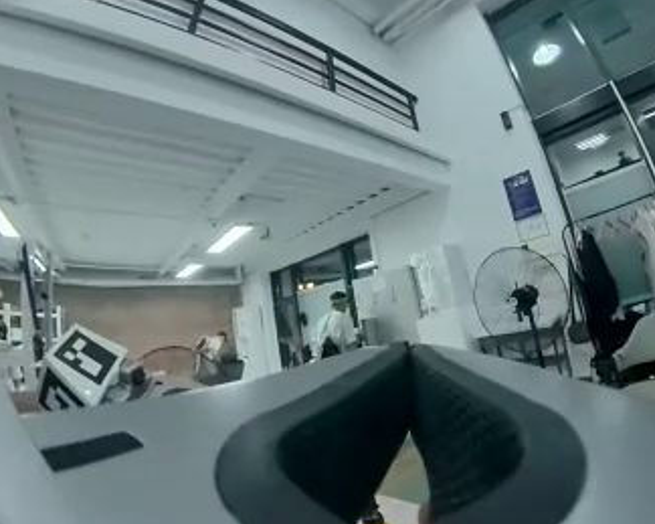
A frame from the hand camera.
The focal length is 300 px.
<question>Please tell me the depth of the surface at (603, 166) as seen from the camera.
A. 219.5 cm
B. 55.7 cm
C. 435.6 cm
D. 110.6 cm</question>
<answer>A</answer>
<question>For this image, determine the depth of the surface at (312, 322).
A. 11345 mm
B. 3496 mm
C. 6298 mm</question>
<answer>C</answer>
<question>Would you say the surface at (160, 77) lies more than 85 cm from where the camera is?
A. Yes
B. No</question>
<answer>A</answer>
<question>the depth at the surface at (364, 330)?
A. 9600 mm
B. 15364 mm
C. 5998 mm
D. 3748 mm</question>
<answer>D</answer>
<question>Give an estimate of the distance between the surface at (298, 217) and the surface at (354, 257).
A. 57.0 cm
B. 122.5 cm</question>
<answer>B</answer>
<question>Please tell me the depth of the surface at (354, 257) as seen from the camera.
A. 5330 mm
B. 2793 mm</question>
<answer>A</answer>
